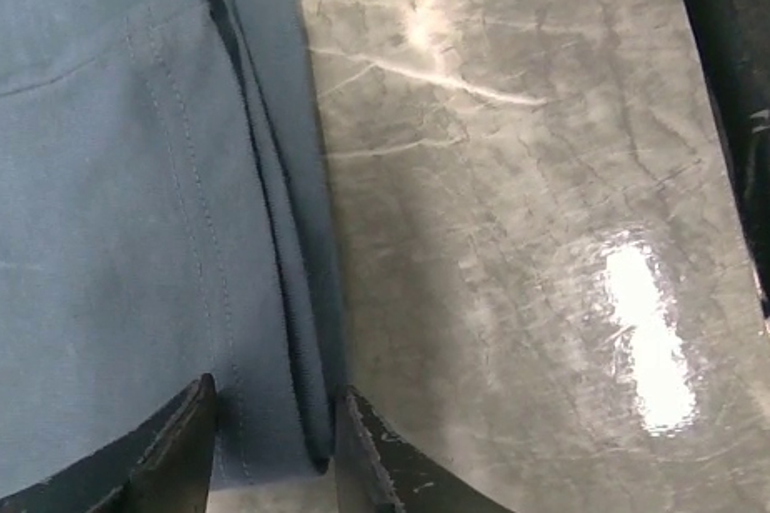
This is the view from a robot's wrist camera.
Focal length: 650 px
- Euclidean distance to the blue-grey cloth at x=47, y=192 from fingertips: 78 millimetres
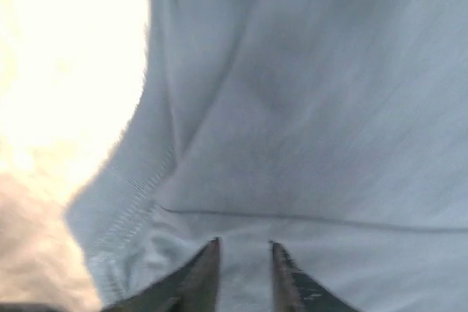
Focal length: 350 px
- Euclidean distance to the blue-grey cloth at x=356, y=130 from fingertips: 74 millimetres
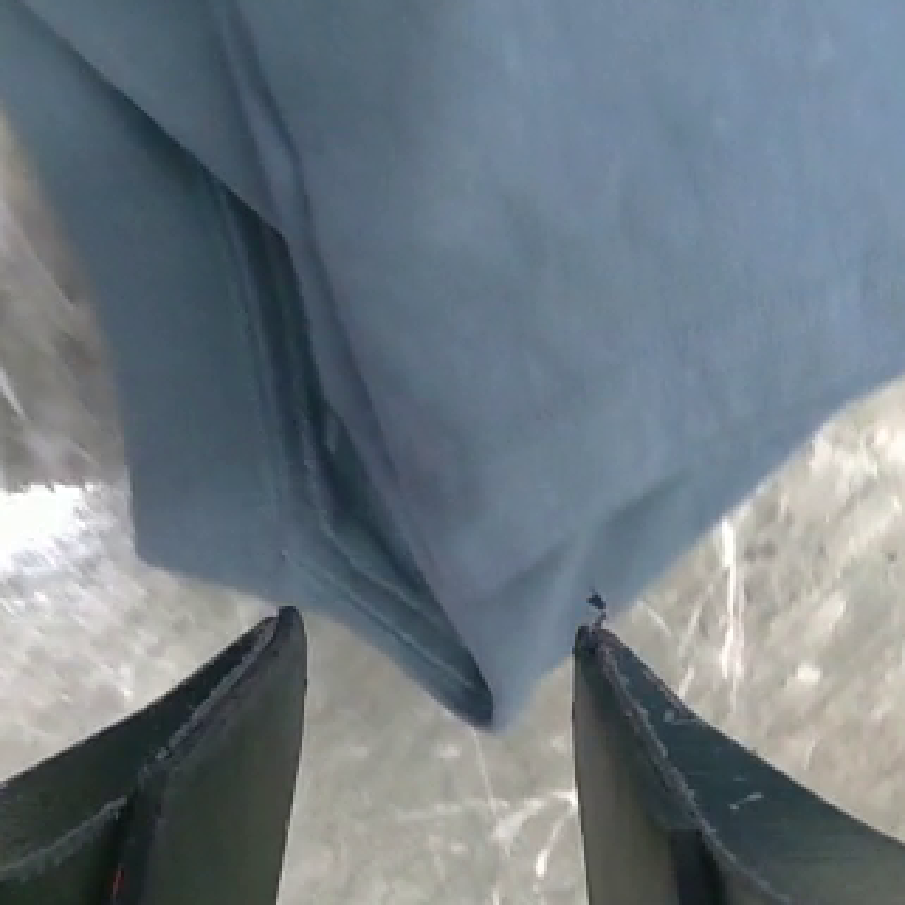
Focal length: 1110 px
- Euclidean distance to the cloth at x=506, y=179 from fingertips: 73 millimetres
